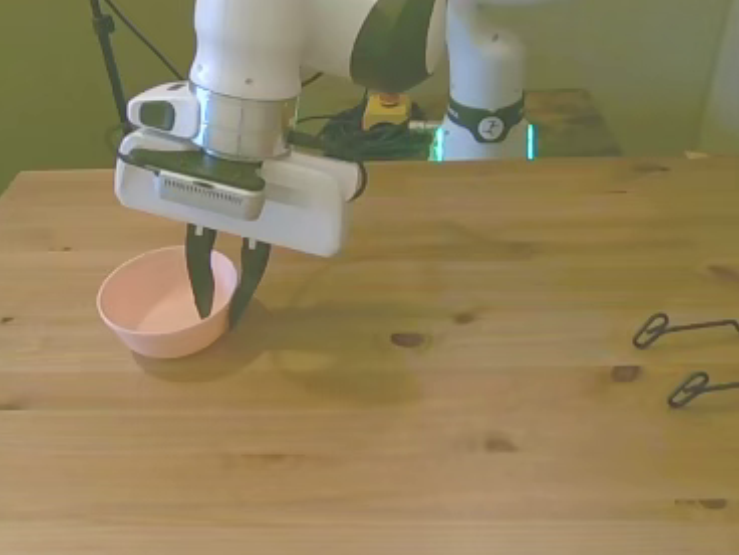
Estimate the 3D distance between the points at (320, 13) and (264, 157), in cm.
12.3
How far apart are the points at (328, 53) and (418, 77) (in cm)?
7.6
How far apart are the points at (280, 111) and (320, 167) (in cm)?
5.4
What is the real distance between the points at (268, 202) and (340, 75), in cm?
12.2
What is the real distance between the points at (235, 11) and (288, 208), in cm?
16.2
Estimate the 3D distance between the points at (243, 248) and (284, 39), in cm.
18.6
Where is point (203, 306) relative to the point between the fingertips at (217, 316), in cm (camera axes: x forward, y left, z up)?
-0.4, 1.2, 0.9
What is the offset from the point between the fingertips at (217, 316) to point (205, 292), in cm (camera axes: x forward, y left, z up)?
-0.8, 0.9, 2.2
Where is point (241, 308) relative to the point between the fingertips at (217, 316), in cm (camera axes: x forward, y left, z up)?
-2.1, -2.5, 1.0
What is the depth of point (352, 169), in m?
0.637
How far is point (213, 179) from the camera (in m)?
0.653
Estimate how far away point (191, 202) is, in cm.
66.1
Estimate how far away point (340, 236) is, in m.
0.647
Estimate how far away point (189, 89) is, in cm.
61.6
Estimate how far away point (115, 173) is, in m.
0.664
